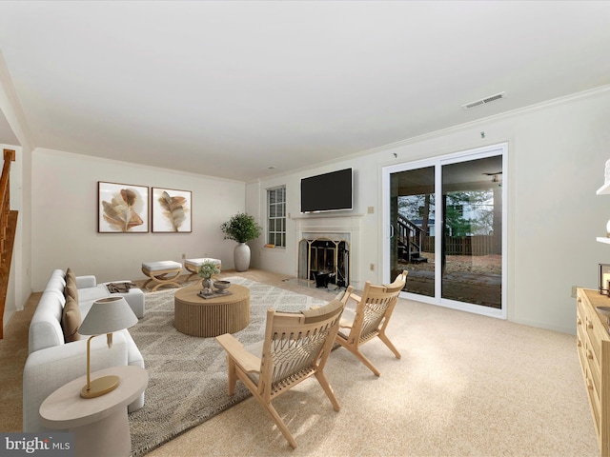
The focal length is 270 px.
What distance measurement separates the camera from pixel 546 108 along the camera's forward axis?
3041 millimetres

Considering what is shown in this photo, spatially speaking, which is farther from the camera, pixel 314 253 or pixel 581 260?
pixel 314 253

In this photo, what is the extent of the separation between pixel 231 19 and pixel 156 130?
2.62 m

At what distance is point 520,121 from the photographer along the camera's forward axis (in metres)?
3.23

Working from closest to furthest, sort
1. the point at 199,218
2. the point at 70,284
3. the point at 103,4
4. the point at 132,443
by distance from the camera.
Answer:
the point at 132,443
the point at 103,4
the point at 70,284
the point at 199,218

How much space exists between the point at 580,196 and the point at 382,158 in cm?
259

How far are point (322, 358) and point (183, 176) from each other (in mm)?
6151

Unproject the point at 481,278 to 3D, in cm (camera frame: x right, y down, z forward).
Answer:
(249, 71, 375)

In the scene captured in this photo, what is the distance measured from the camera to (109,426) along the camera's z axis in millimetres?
1214

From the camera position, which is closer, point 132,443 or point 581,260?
point 132,443

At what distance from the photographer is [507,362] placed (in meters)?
2.32

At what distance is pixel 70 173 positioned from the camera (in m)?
5.09

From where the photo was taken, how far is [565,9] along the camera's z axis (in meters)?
1.73

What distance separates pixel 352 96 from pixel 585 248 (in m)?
3.00

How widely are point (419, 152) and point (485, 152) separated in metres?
0.88

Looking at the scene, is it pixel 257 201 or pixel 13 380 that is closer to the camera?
pixel 13 380

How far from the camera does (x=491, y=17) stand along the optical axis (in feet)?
5.92

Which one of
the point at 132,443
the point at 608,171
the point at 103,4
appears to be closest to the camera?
the point at 132,443

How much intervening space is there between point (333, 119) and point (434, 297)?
9.98 ft

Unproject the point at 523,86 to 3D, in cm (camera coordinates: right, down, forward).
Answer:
(220, -143, 267)

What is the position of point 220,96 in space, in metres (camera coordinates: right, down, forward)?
(-0.92, -1.44, 2.90)

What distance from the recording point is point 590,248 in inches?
112

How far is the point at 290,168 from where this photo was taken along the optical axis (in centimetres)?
631
